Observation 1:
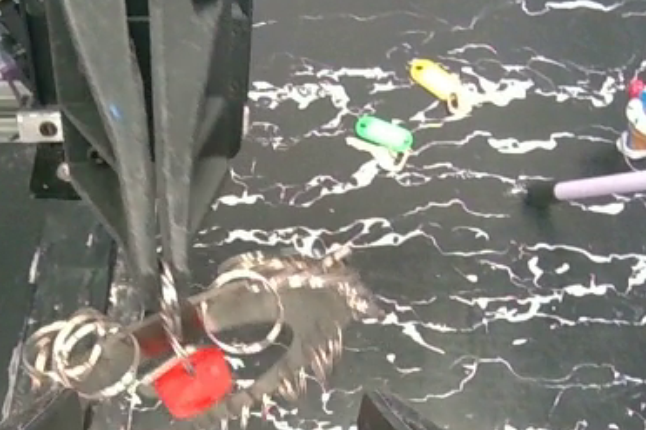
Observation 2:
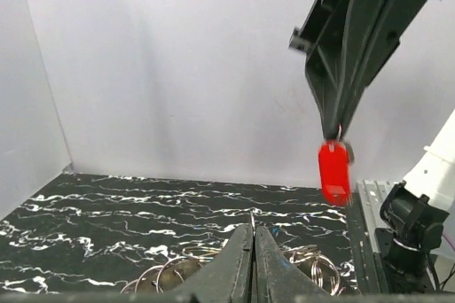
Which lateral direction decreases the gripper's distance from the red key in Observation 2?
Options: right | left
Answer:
right
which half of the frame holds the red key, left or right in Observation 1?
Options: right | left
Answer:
left
